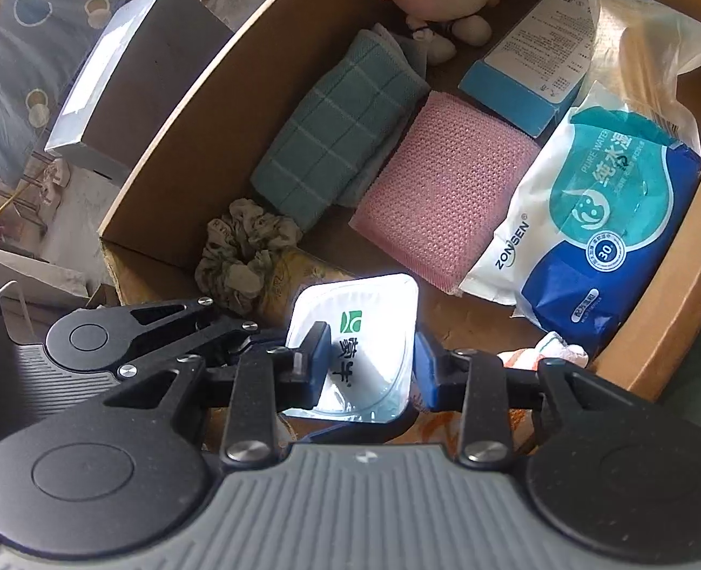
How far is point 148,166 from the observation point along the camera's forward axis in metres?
0.249

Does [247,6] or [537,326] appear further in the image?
[247,6]

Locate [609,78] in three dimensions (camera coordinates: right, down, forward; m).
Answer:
(0.162, -0.125, 0.188)

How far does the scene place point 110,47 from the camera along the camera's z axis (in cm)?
92.4

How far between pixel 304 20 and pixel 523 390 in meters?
0.284

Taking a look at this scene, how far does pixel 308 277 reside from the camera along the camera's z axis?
0.284 meters

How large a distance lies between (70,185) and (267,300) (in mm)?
2140

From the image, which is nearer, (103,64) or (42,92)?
(103,64)

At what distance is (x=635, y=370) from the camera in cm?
11.2

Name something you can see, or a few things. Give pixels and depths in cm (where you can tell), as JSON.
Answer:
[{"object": "clear plastic bag", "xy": [648, 38]}, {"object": "white square foil-lidded cup", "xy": [355, 342]}, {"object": "pink sponge cloth", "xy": [447, 196], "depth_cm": 24.8}, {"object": "scrunchie", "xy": [249, 255], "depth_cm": 30.4}, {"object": "teal towel", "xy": [333, 125], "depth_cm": 28.3}, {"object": "blue-white carton", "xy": [528, 69], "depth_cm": 23.7}]

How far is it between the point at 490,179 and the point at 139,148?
108.4 centimetres

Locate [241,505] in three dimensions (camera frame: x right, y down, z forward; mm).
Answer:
(-15, 31, 49)

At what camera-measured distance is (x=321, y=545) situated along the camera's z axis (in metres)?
0.043

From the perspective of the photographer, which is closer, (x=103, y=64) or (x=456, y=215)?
(x=456, y=215)

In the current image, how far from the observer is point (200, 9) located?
101.7 centimetres

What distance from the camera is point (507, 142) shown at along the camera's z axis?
0.760ft

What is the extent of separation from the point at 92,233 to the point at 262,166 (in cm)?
162.6

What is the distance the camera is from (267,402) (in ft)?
0.242
